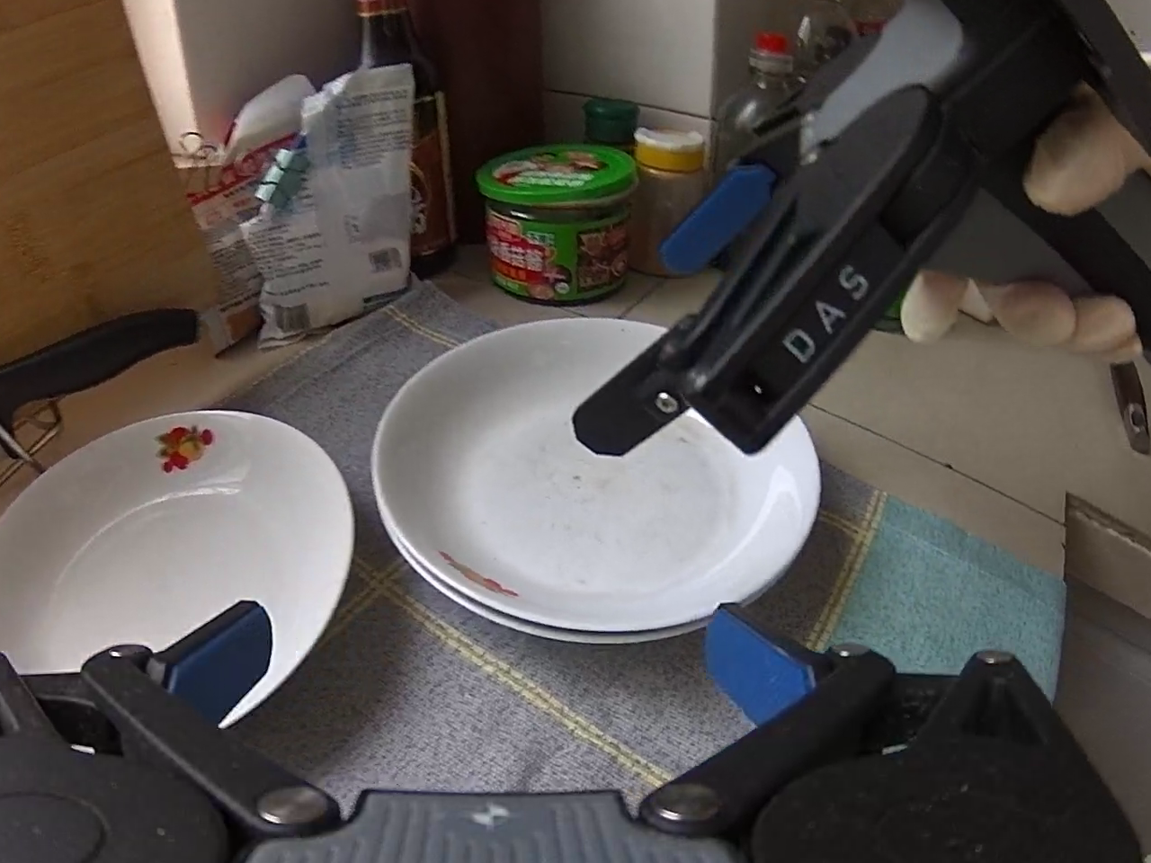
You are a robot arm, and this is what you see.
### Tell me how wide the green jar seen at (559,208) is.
0.089 m

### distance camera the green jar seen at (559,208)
0.377 m

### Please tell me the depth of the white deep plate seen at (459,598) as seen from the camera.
0.218 m

